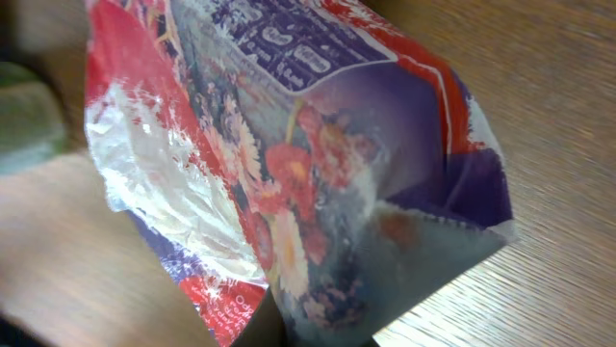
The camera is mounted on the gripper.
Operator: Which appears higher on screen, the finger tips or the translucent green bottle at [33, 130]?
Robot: In the 2D image, the translucent green bottle at [33, 130] appears higher than the finger tips.
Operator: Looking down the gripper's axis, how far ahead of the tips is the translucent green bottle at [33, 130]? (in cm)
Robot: 11.2 centimeters or so.
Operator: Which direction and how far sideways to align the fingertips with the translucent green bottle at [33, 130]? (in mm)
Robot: My estimate is 169 millimeters left.
